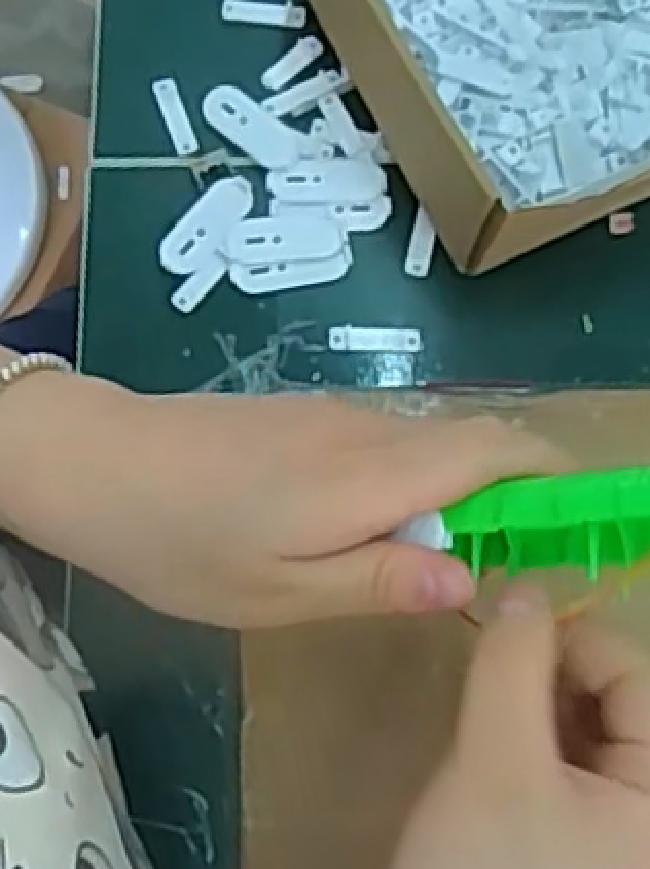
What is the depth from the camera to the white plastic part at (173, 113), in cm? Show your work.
Edge pixels: (161, 78), (189, 156)
Physical size parallel to the image plane ≈ 3.6 cm
Size in the image = √((189 − 161)² + (156 − 78)²) = 83 px
Focal length ≈ 1160 px
Depth = focal length × physical size / size in the image = 1160 × 3.6 / 83 = 50.3 cm
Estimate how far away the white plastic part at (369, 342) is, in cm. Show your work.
Edge pixels: (327, 338), (422, 342)
Physical size parallel to the image plane ≈ 3.9 cm
Size in the image = √((422 − 327)² + (342 − 338)²) = 95 px
Depth = focal length × physical size / size in the image = 1160 × 3.9 / 95 = 47.6 cm
